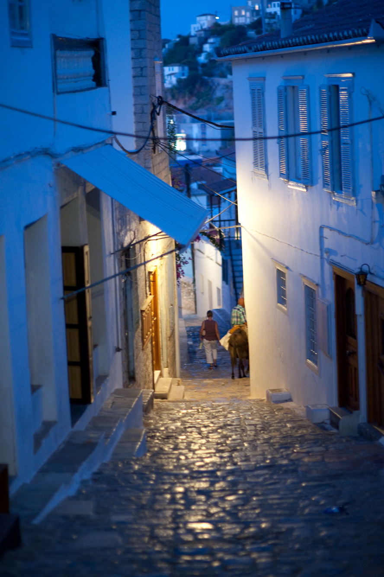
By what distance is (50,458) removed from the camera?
22.3ft

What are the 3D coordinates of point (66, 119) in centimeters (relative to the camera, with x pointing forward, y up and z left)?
(776, 187, 139)

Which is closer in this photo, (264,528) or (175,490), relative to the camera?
(264,528)

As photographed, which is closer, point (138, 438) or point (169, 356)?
point (138, 438)

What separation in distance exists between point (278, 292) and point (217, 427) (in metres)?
4.43

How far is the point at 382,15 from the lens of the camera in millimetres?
8734

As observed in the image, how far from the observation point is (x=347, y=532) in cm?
518

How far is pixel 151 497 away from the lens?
6121 millimetres

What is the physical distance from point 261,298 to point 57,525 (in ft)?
34.0

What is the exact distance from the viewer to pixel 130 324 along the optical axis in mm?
11516

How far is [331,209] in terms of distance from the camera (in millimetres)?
10336

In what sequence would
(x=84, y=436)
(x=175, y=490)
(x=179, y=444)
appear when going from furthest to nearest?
1. (x=179, y=444)
2. (x=84, y=436)
3. (x=175, y=490)

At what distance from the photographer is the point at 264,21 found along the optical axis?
21094 millimetres

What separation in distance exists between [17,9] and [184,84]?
199ft

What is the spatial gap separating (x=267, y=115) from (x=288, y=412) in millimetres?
5554

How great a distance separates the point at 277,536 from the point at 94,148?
5389 mm

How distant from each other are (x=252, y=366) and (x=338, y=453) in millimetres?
8173

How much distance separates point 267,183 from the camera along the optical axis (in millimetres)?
13648

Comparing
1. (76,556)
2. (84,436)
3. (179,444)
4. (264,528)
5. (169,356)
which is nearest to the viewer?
(76,556)

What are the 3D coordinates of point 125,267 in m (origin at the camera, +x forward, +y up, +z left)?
(11.68, 0.34, 1.11)

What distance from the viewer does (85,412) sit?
827cm

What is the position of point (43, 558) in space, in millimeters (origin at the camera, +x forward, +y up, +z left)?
(4457, -1713, 944)

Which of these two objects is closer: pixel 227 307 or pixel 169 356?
pixel 169 356
